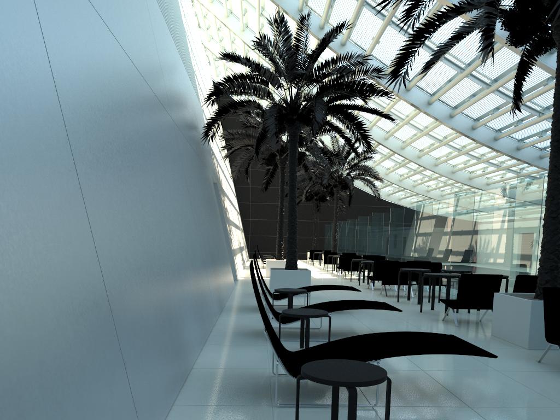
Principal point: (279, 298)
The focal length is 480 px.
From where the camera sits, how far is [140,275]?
144 inches

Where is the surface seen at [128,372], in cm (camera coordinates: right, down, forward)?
(-93, 45, 292)

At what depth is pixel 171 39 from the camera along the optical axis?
33.3 ft

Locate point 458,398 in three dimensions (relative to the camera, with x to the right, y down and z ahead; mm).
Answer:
(1562, 877, 4171)

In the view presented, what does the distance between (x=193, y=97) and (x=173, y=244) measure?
9.27 metres

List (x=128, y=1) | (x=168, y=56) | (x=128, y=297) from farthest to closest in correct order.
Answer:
(x=168, y=56)
(x=128, y=1)
(x=128, y=297)

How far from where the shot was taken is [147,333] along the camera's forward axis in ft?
11.6

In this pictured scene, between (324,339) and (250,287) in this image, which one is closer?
(324,339)

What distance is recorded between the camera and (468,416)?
3733mm

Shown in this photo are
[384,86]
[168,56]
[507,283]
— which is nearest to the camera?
[168,56]

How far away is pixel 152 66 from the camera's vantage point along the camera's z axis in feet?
21.3

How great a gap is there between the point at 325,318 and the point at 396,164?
2246 cm

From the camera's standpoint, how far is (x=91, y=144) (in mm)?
3098

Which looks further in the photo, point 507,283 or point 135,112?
point 507,283

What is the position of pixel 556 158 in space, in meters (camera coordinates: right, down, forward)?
(3.77, -1.91, 6.50)

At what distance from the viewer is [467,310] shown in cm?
986

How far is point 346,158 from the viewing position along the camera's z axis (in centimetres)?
2430

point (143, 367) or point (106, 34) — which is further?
point (106, 34)

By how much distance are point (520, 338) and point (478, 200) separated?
5.99m

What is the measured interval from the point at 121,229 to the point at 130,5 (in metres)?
3.93

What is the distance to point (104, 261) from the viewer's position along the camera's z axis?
114 inches

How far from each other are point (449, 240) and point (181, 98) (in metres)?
7.92

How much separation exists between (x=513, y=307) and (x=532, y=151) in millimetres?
14253
